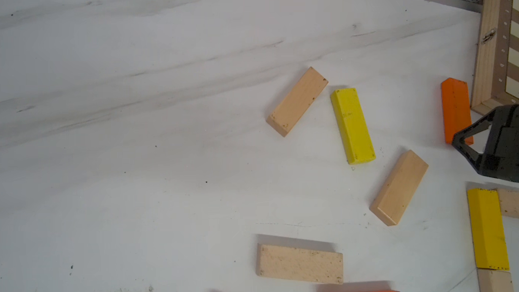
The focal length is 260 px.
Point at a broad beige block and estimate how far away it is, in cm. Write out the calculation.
Position in the image: (284, 262)
Opposite edges: (258, 260), (343, 268)
Apparent span = √((343 - 258)² + (268 - 260)²) = 85 px
Real span ≈ 8.9 cm
Depth = focal length · real span / apparent span = 260 · 8.9 / 85 = 27.2 cm
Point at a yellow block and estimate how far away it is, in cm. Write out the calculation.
Position in the image: (344, 99)
Opposite edges: (343, 89), (362, 162)
Apparent span = √((362 - 343)² + (162 - 89)²) = 75 px
Real span ≈ 8.9 cm
Depth = focal length · real span / apparent span = 260 · 8.9 / 75 = 30.9 cm
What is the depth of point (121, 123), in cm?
27.4
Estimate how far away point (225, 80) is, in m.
0.31
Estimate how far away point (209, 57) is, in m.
0.31
